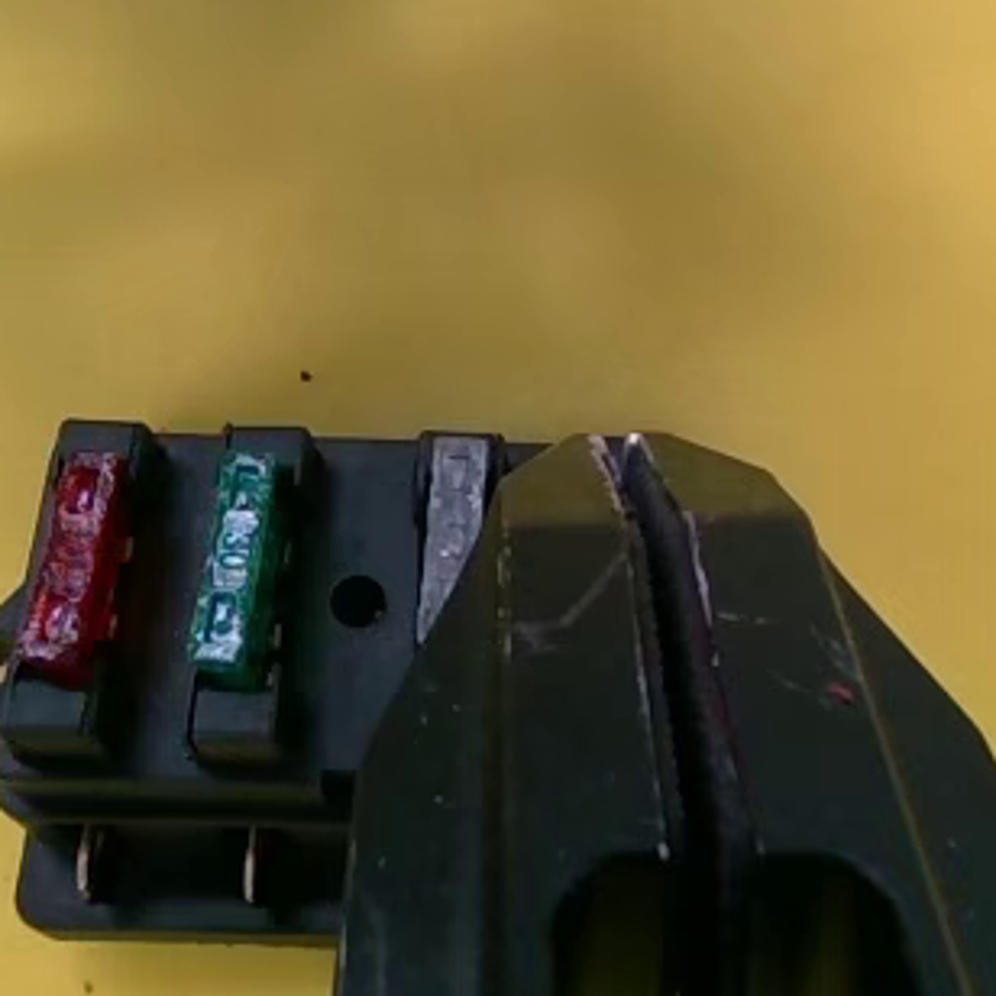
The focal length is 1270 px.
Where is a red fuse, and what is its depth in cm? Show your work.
Pixel: (66, 625)
Edge pixels: (55, 679), (108, 453)
Size in pixels = sqrt((108 - 55)^2 + (679 - 453)^2) = 232 px
True size: about 2.2 cm
Depth = focal length * true size / size in pixels = 1270 * 2.2 / 232 = 12.0 cm
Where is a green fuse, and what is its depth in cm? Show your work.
Pixel: (237, 590)
Edge pixels: (223, 687), (261, 457)
Size in pixels = sqrt((261 - 223)^2 + (687 - 457)^2) = 233 px
True size: about 2.2 cm
Depth = focal length * true size / size in pixels = 1270 * 2.2 / 233 = 12.0 cm
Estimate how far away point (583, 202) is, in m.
0.16
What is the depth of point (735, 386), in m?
0.15
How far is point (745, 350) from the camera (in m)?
0.15
